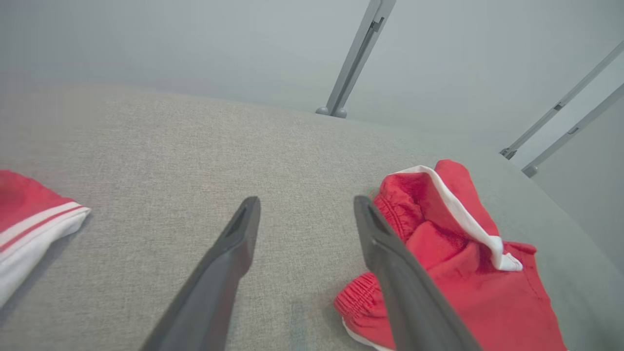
Distance of the point at (442,123) from the lens? I'd say 91.9 centimetres.
please estimate depth for the point at (497,242) The point at (497,242) sits about 21.6 centimetres away.
The point at (271,224) is how far from the camera? The camera is 21.6 centimetres from the point at (271,224).
